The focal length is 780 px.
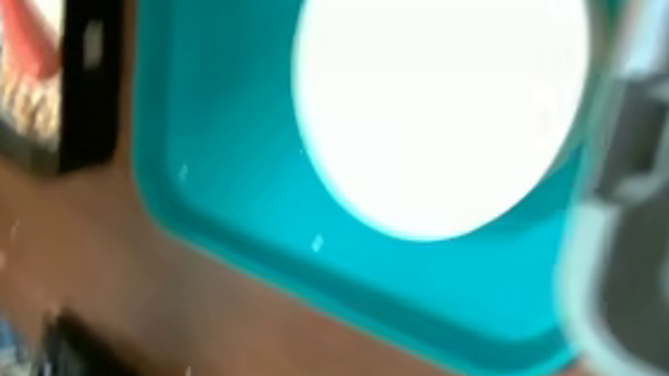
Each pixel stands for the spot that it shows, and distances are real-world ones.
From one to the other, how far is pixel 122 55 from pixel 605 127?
1.252ft

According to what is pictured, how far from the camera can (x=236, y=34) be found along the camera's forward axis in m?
0.42

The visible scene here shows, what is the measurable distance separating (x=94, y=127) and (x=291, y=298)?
0.637 ft

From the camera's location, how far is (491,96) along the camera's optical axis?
10.02 inches

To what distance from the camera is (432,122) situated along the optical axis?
0.895ft

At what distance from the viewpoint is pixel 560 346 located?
28.0 centimetres

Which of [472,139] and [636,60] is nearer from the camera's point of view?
[636,60]

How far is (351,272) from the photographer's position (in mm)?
369

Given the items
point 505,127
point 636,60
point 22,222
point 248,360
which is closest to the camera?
point 636,60

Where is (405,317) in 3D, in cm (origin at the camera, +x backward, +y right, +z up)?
(-34.2, 3.1, -5.8)

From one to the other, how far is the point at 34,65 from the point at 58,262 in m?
0.15

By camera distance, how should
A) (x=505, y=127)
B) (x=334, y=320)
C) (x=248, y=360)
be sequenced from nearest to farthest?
1. (x=505, y=127)
2. (x=334, y=320)
3. (x=248, y=360)

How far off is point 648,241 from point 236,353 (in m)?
0.29

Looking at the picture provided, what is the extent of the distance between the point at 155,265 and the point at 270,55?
0.563ft

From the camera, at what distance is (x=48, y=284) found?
608mm

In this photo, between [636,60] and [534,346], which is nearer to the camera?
[636,60]

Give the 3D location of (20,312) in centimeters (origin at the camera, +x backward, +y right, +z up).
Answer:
(-65.2, -27.4, -10.9)

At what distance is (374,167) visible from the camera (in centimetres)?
29.3

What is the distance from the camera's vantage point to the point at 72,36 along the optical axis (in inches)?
19.06

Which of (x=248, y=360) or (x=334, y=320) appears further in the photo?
(x=248, y=360)

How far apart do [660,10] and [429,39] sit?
11.0cm

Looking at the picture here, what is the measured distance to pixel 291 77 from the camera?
38.9 centimetres

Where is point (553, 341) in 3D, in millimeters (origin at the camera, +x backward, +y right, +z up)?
(-288, 82, -58)
